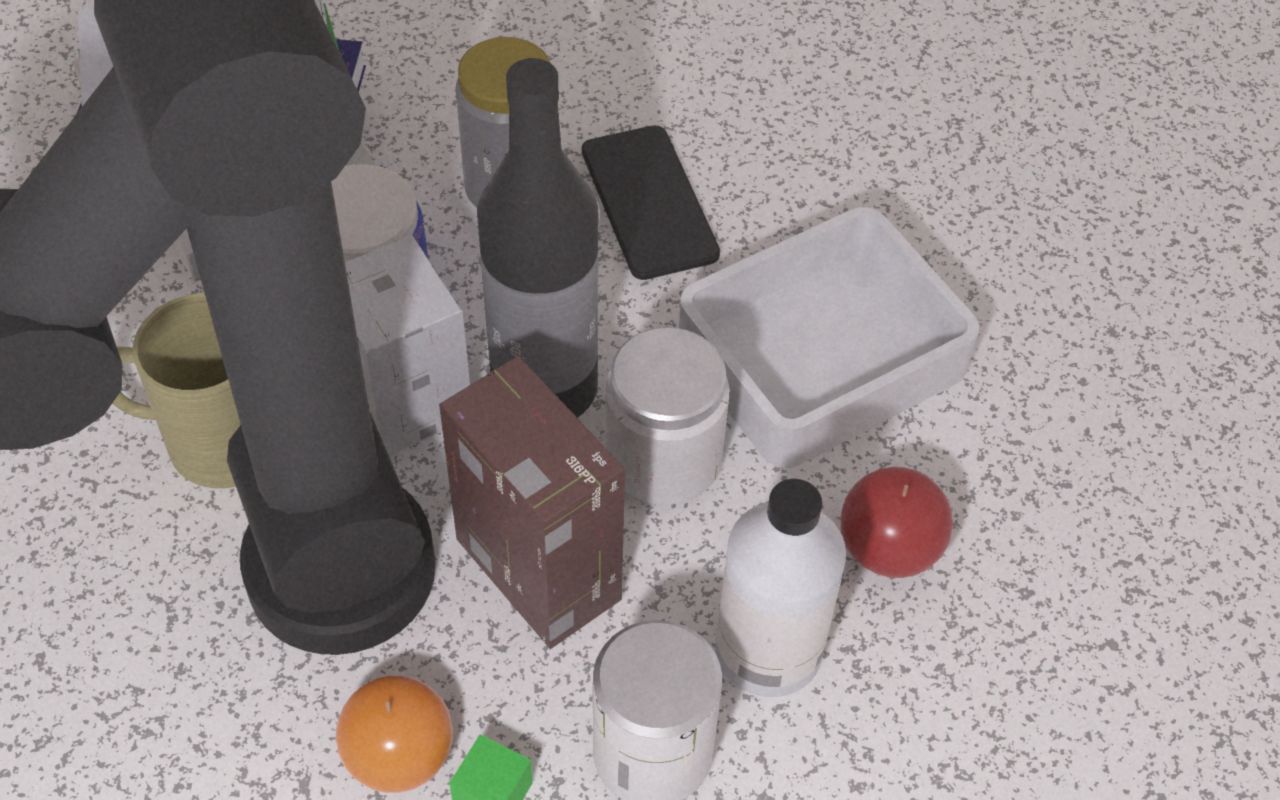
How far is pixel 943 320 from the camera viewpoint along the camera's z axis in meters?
1.235

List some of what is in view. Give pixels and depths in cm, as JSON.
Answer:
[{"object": "jar", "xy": [667, 414], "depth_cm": 108.8}, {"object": "bottle", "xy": [541, 246], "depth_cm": 105.1}]

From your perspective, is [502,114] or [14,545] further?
[502,114]

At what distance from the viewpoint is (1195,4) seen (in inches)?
58.02

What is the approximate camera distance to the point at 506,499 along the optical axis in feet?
3.321

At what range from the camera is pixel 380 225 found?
1.184 m

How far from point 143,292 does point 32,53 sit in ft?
0.924

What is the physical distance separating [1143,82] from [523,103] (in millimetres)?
658

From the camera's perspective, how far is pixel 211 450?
1133 mm

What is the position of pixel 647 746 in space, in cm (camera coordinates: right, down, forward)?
(0.4, 19.6, 96.9)

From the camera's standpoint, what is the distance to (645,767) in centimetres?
99.4

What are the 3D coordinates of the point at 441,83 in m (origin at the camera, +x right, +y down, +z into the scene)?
(-0.162, -0.258, 1.399)

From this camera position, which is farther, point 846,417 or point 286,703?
point 846,417

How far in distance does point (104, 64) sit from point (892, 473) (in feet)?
2.127

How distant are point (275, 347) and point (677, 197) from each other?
0.513 metres

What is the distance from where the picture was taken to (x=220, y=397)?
109.1 cm

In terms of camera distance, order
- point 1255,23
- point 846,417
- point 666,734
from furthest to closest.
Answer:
point 1255,23 > point 846,417 > point 666,734

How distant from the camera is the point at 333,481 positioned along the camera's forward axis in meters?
0.985
